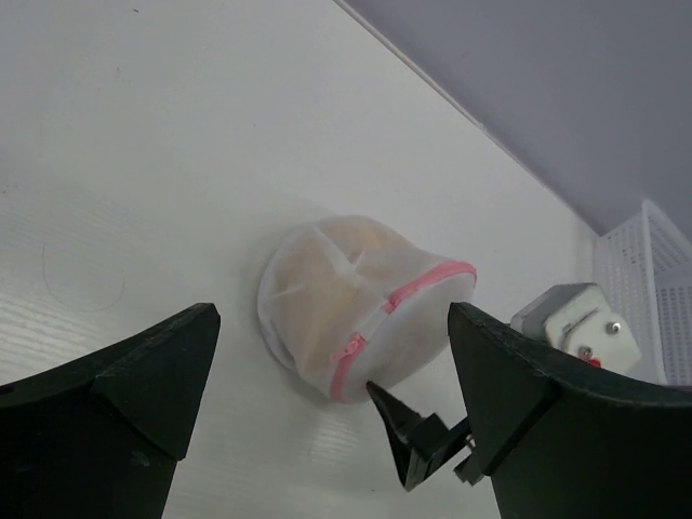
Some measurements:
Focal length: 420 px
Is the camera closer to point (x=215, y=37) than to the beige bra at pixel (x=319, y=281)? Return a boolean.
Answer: false
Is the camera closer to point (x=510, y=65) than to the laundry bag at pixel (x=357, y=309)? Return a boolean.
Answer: false
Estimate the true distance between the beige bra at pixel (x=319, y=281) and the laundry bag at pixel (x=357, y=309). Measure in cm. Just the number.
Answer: 4.1
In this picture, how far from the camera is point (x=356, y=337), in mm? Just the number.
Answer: 298
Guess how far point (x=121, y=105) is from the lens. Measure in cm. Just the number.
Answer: 33.7
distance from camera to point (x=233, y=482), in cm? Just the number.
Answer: 31.1
